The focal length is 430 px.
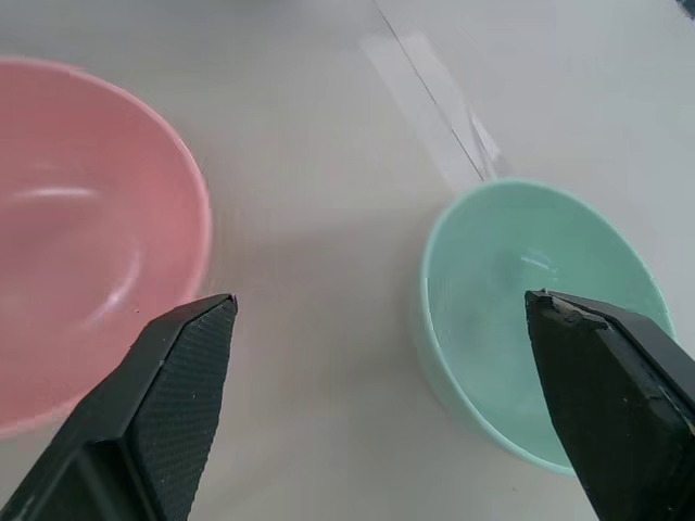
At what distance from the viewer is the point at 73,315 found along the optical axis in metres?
0.187

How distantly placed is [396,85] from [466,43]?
0.092m

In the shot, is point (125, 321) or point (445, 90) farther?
point (445, 90)

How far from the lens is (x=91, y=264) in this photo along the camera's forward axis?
196 mm

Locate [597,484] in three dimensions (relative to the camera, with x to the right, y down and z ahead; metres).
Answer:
(0.044, 0.038, 0.072)

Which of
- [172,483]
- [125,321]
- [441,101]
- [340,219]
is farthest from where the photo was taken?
[441,101]

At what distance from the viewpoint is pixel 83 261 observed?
195 millimetres

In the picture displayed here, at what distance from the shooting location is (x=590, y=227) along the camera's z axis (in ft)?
0.783

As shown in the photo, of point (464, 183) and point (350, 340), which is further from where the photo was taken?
point (464, 183)

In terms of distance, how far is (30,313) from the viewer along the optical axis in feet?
0.597

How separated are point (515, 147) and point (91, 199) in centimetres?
28.0

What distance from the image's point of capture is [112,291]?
0.195 metres

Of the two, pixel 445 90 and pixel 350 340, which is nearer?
pixel 350 340

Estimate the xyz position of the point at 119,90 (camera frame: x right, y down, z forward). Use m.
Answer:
(-0.092, -0.071, 0.176)

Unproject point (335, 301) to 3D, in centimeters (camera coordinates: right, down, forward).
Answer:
(-0.4, 2.1, 22.5)

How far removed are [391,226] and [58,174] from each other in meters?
0.173

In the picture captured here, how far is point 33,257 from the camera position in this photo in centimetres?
18.7

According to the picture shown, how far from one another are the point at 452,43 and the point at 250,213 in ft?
0.757

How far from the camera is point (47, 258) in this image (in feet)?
0.621

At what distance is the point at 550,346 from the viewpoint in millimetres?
88

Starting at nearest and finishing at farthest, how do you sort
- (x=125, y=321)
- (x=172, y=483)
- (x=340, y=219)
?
(x=172, y=483) < (x=125, y=321) < (x=340, y=219)

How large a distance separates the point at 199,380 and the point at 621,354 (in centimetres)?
7.2
